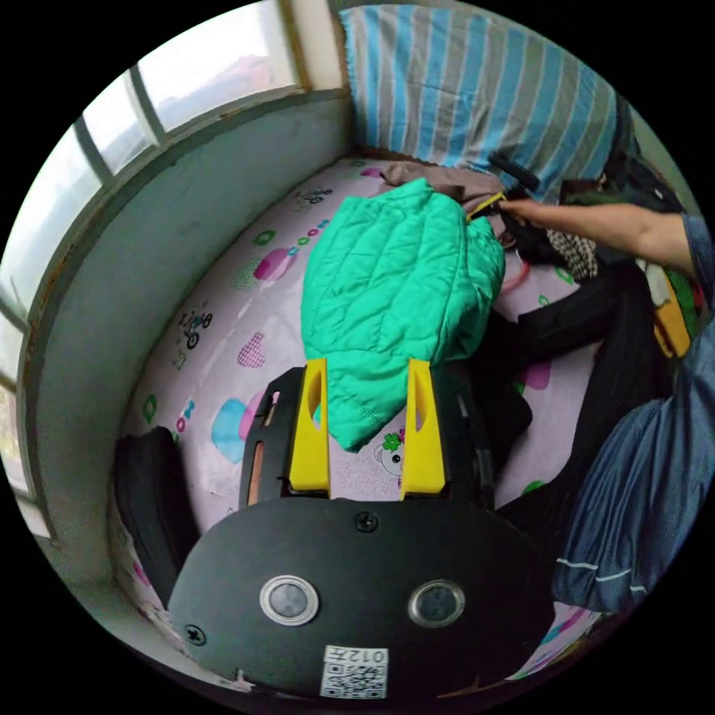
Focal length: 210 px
distance from camera to pixel (x=188, y=428): 39.6cm
depth of pixel (x=512, y=315): 41.2cm
pixel (x=372, y=537) camera range: 4.3cm
depth to pixel (x=520, y=296): 42.5cm
distance from camera to pixel (x=176, y=354): 47.1cm
